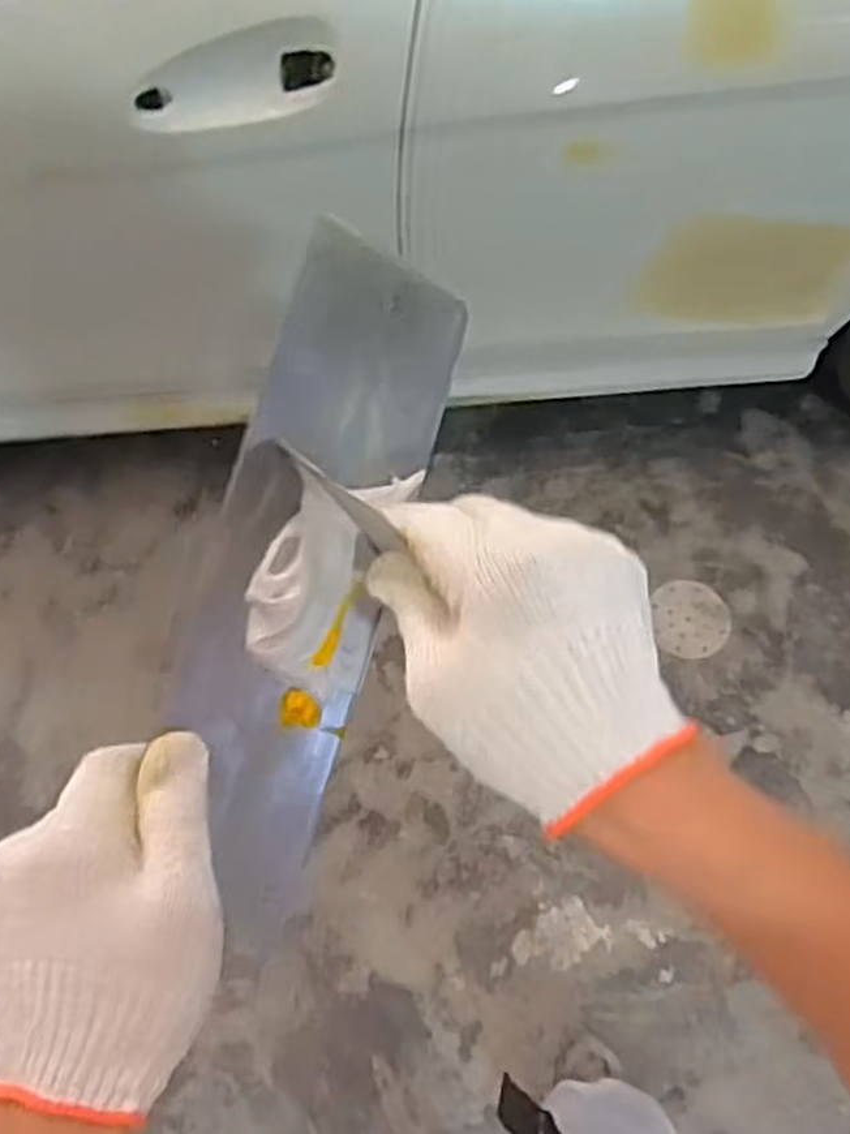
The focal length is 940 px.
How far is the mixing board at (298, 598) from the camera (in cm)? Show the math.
Edges: (425, 283), (227, 941)
Real size ≈ 29.8 cm
Size in pixels = √((425 - 227)² + (941 - 283)²) = 687 px
Depth = focal length · real size / size in pixels = 940 · 29.8 / 687 = 40.8 cm
